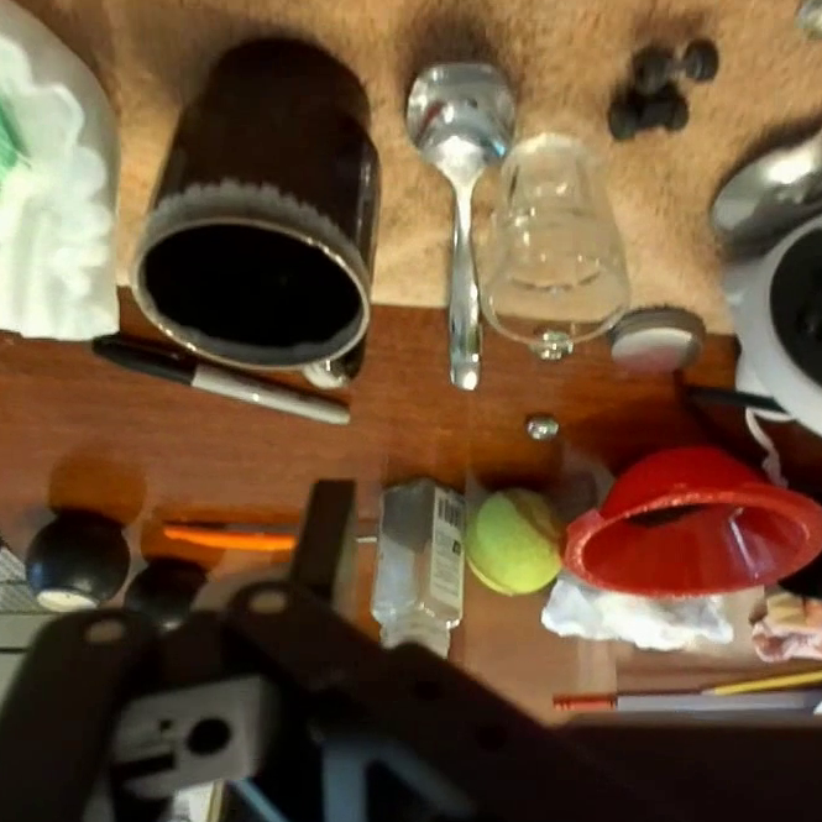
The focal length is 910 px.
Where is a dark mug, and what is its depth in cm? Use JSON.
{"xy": [255, 251], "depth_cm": 30.2}
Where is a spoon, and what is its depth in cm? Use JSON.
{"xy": [789, 183], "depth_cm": 33.1}
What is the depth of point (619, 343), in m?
0.416
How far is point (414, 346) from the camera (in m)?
0.447
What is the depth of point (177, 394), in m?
0.498
